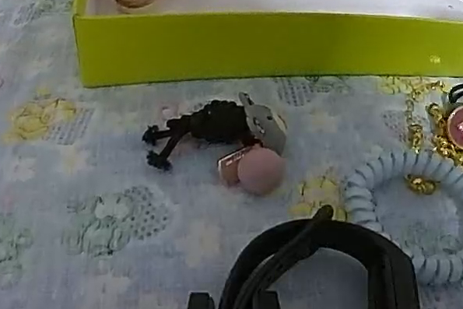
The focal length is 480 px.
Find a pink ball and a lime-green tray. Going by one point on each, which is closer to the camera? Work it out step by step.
Pink ball: at (261, 169), depth: about 15.6 cm
Lime-green tray: at (149, 46), depth: about 18.1 cm
Depths: 15.6 < 18.1
Answer: pink ball
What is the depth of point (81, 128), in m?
0.176
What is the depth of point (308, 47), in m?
0.192
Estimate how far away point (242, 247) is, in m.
0.146
